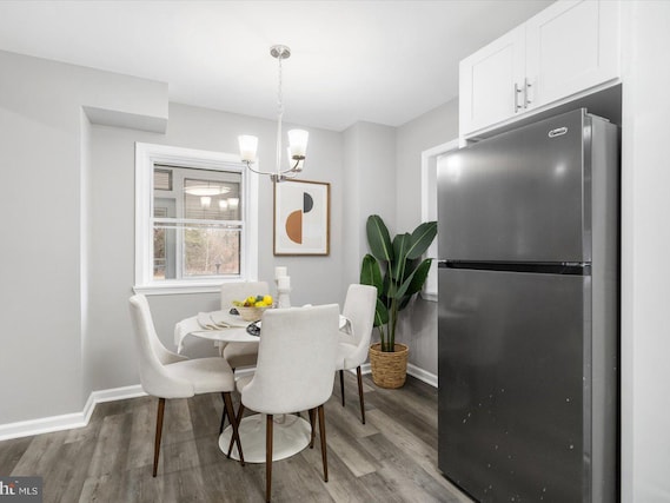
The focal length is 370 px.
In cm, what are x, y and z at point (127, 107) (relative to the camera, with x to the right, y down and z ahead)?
(-155, -108, 280)

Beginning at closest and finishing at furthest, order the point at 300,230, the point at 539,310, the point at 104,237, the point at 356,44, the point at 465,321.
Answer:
the point at 539,310, the point at 465,321, the point at 356,44, the point at 104,237, the point at 300,230

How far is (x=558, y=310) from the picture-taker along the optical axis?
1.45m

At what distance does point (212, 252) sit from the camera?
11.8 ft

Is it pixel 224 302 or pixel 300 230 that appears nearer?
pixel 224 302

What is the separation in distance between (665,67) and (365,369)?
3175 mm

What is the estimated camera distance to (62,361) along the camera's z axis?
2.64m

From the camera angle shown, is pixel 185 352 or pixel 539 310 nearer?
pixel 539 310

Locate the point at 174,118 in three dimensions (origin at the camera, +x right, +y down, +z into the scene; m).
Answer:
(-1.42, -1.18, 3.32)

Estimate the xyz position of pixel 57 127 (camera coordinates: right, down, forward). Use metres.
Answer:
(-1.93, -0.86, 2.61)

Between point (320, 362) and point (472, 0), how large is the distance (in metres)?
2.05

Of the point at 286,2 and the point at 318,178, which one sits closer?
the point at 286,2

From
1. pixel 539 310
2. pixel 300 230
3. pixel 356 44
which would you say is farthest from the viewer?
pixel 300 230

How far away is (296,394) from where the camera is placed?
6.07 feet

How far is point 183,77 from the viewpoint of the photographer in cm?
283

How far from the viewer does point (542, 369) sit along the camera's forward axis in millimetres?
1510

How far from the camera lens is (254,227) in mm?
3624

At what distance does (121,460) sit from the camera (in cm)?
221

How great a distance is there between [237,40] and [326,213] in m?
1.93

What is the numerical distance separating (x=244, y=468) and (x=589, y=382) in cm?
179

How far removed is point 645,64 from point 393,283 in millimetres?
2336

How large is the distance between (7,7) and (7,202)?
1.16 metres

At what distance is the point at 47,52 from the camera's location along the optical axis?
2.50 m
